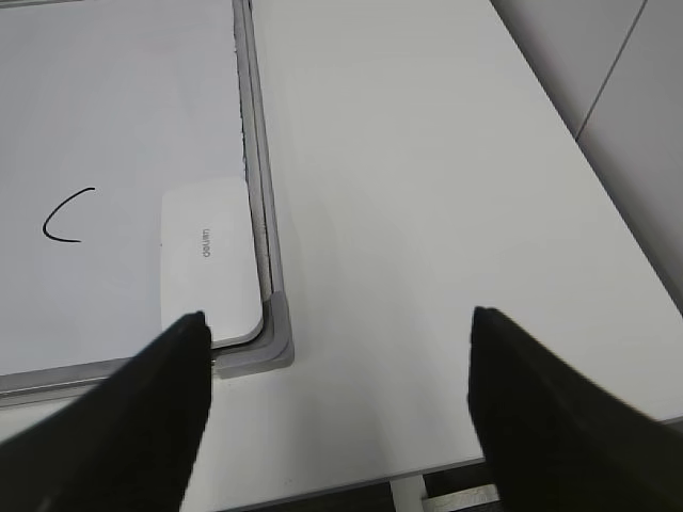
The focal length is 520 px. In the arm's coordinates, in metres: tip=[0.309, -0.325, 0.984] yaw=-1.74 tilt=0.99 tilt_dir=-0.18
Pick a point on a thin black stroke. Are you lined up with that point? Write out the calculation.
Thin black stroke: pixel (86, 189)
Going straight down, the gripper lands at: (328, 479)
Error right in the image ≈ -0.189 m
Error up in the image ≈ 0.215 m
Image right, in the arm's axes = (cos(yaw), sin(yaw)) = (cos(-1.74), sin(-1.74)) = (-0.168, -0.986)
Image up, in the arm's axes = (-sin(yaw), cos(yaw)) = (0.986, -0.168)
Move = error right · image right + error up · image up = -0.189 · (-0.168, -0.986) + 0.215 · (0.986, -0.168) = (0.244, 0.150) m
New position = tip + move = (0.309, -0.325) + (0.244, 0.150) = (0.553, -0.175) m
Distance to move = √(0.244² + 0.150²) = 0.286 m
Lined up (within 0.02 m)? 0.286 ≥ 0.02, so no
